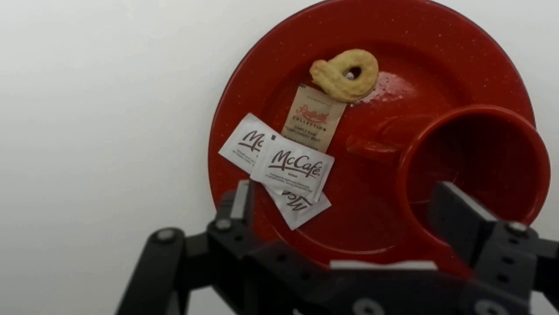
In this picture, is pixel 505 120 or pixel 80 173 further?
pixel 80 173

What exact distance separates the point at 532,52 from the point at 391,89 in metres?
0.119

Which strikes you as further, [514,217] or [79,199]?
[79,199]

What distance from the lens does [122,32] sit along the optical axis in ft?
0.894

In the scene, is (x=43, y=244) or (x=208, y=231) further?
(x=43, y=244)

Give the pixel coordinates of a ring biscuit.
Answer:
[349,76]

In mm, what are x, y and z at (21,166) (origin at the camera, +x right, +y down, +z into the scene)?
(-235, 8, 292)

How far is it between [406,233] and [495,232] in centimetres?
18.9

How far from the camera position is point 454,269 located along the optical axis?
11.47 inches

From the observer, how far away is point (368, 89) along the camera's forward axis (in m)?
0.264

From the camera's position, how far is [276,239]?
28.6cm

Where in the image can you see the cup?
[476, 153]

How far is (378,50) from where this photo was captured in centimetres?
26.5

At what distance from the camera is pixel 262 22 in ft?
0.881

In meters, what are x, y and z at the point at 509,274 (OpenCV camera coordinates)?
(0.062, 0.031, 0.087)

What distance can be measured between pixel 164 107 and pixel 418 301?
253 mm

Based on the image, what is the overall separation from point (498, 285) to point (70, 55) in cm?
32.9

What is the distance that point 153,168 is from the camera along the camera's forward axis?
11.38 inches

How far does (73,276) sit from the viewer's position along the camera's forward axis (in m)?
0.307
